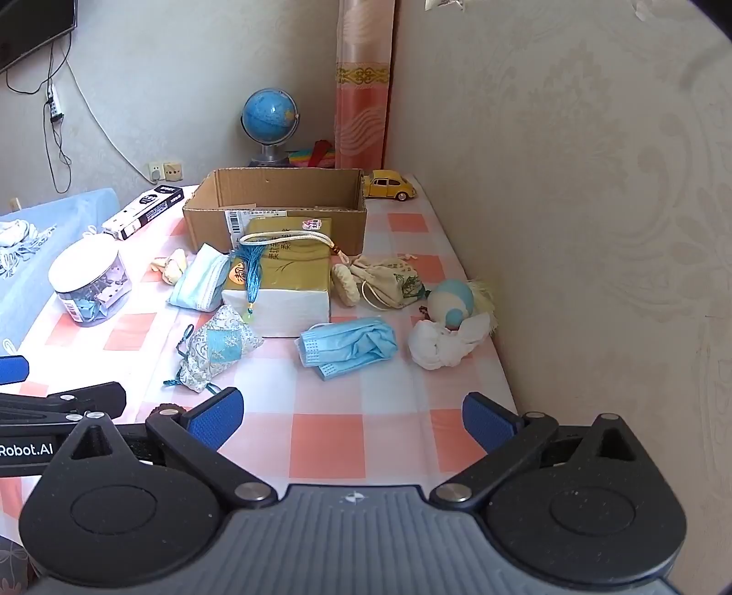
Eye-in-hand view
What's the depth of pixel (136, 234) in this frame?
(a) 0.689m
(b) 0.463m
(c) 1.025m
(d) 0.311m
(b)
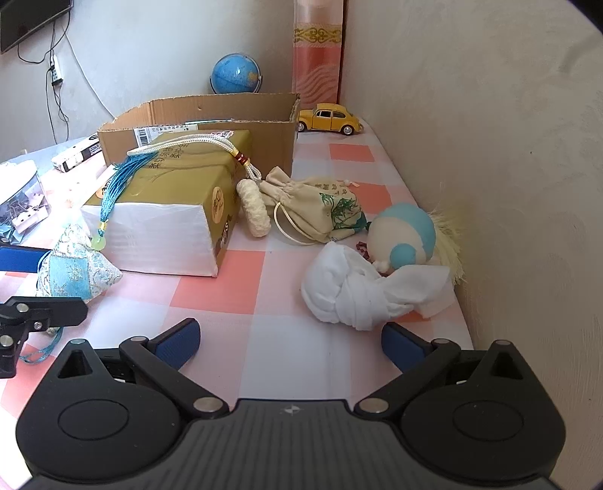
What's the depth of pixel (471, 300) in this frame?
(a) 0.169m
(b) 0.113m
(a)
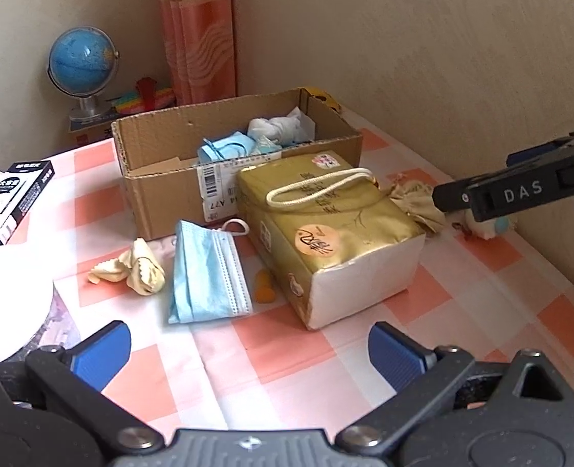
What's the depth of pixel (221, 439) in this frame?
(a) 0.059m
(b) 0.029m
(a)
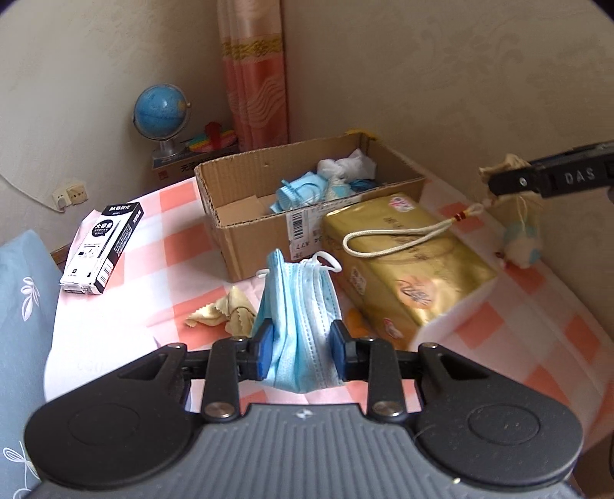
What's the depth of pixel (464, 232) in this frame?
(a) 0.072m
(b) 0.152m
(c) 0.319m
(c)
